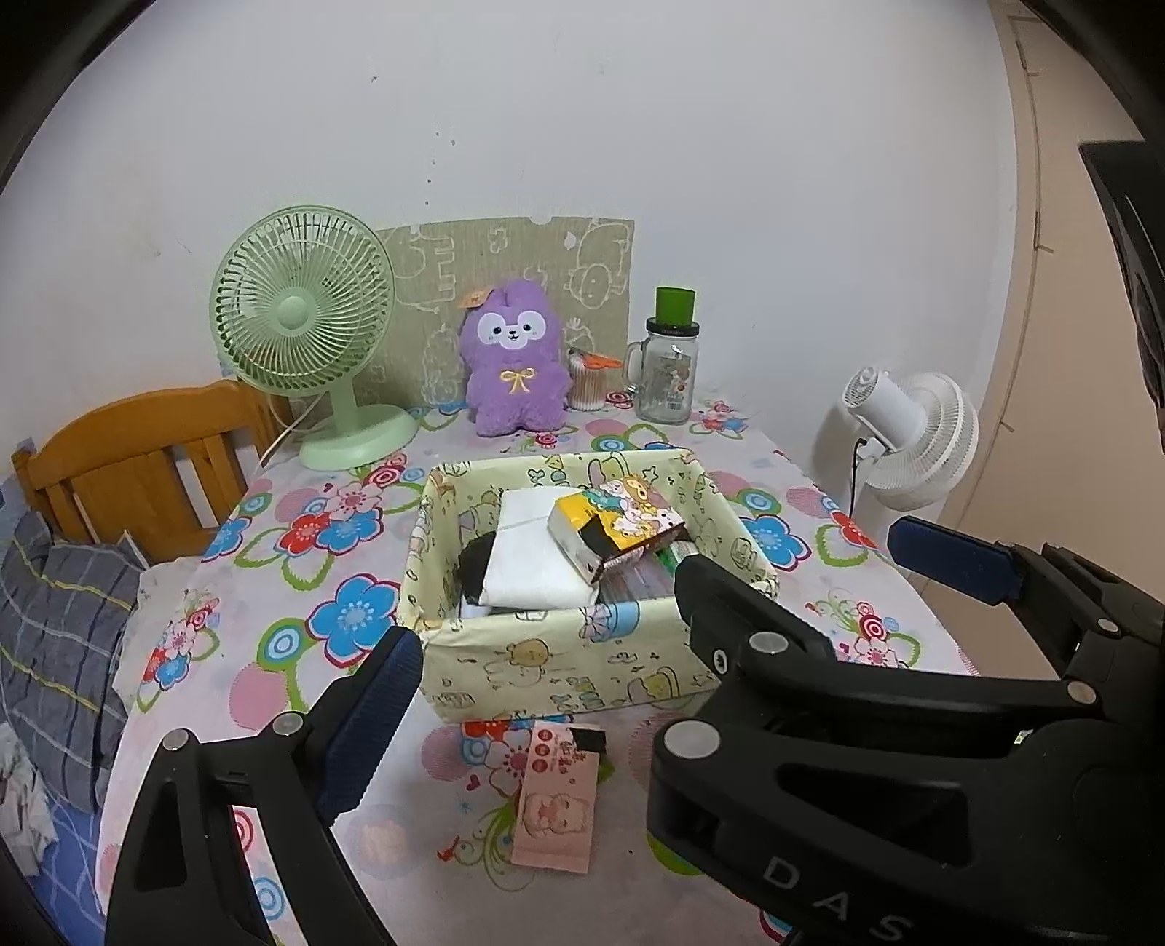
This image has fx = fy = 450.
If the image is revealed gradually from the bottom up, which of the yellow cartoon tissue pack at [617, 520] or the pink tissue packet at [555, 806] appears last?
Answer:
the yellow cartoon tissue pack
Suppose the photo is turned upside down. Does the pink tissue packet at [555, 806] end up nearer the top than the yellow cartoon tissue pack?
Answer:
yes
